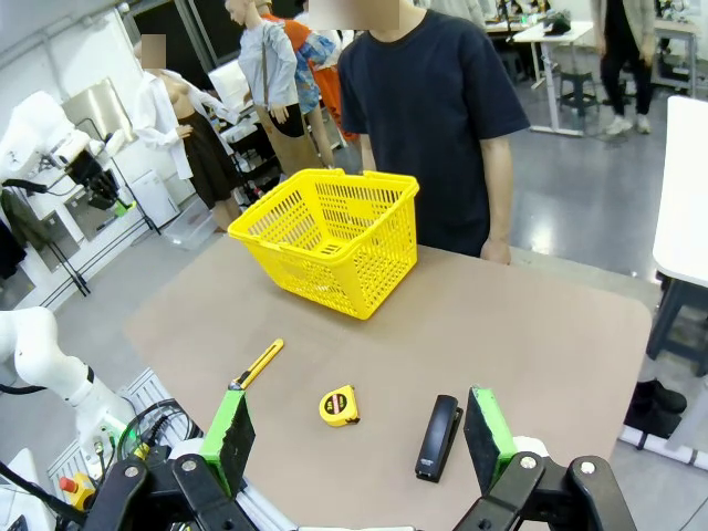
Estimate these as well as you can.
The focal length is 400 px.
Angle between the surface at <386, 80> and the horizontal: 81 degrees
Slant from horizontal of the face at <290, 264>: 80 degrees
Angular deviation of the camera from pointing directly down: 54 degrees
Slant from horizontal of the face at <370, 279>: 82 degrees
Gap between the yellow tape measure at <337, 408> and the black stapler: 12.4 centimetres
